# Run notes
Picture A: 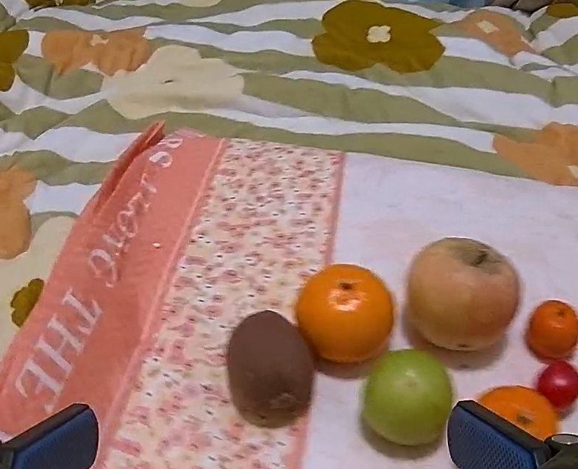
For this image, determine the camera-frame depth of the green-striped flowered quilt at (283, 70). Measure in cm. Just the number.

97.1

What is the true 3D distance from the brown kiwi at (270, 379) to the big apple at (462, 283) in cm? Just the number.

12.0

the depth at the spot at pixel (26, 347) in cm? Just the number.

26.5

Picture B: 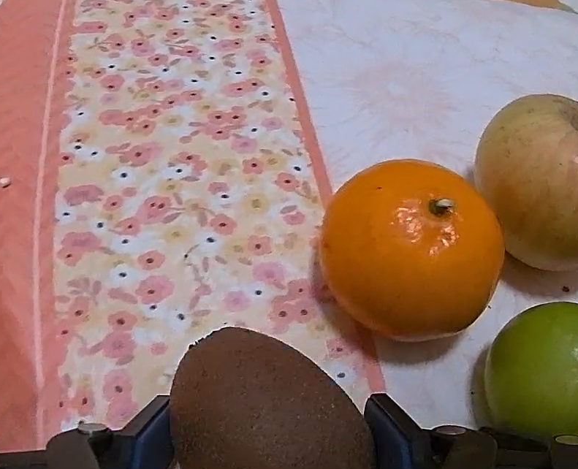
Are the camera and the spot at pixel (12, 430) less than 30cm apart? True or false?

true

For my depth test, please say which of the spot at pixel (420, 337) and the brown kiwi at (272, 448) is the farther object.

spot at pixel (420, 337)

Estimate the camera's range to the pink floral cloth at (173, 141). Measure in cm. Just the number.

21.8

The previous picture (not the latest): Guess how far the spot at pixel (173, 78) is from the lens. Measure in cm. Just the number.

95.9

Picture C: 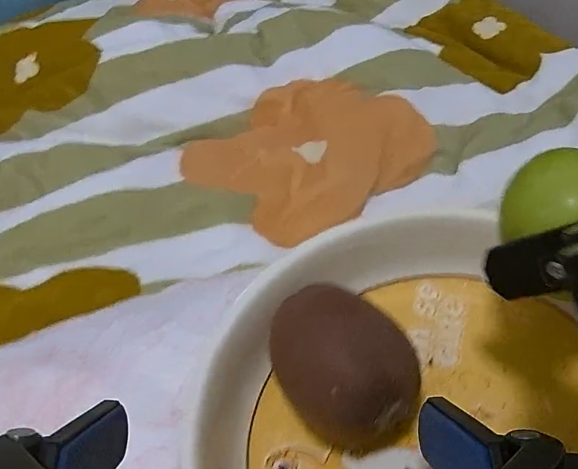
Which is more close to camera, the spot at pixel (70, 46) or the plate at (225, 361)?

plate at (225, 361)

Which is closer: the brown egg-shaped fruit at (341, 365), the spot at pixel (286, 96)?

brown egg-shaped fruit at (341, 365)

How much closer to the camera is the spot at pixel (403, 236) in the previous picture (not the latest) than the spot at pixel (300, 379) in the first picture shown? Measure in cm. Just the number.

13.2

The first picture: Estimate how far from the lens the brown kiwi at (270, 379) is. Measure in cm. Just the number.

28.4

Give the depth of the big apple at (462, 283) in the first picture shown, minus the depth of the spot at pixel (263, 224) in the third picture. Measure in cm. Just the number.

-23.3

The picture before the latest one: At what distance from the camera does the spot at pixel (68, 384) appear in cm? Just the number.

15.8

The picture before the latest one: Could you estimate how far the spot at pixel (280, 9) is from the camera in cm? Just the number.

27.6

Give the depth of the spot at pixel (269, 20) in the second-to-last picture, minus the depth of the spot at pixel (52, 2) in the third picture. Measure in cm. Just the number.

-89.6

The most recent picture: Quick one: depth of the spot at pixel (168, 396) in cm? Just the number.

21.6

